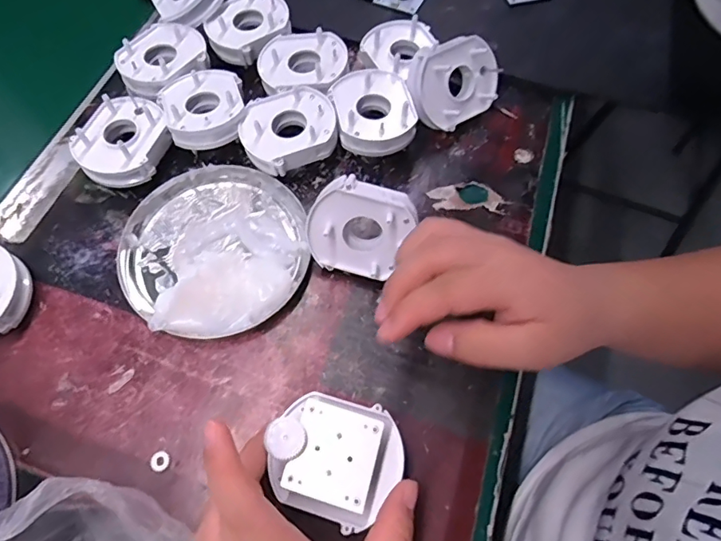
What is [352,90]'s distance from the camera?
362 mm

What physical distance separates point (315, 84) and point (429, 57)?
0.087m

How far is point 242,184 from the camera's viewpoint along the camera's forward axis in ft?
1.188

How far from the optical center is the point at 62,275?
32.8cm

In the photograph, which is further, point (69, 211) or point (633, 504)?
point (69, 211)

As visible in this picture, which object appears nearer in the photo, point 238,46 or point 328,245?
point 328,245

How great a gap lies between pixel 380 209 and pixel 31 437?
0.248 m

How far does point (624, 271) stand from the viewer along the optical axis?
28.9cm

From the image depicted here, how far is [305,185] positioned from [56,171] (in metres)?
0.193

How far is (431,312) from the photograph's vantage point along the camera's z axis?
9.26 inches

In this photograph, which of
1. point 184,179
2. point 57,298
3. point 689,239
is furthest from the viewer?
point 689,239

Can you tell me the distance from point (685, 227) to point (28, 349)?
4.184ft

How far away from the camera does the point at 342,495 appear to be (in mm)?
242

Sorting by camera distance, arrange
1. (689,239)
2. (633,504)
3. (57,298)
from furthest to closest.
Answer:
1. (689,239)
2. (57,298)
3. (633,504)

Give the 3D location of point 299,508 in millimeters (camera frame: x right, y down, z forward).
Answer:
(-31, 120, 252)

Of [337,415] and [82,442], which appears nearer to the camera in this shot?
[337,415]

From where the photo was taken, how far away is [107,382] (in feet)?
0.987

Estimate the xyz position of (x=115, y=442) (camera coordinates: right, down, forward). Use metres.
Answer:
(-0.144, 0.100, 0.285)

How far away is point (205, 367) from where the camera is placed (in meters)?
0.308

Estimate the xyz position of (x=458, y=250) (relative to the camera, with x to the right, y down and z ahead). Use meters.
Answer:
(0.049, -0.011, 0.247)

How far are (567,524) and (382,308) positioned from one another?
227 mm

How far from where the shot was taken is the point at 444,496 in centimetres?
28.1

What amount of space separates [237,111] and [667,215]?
1054 mm
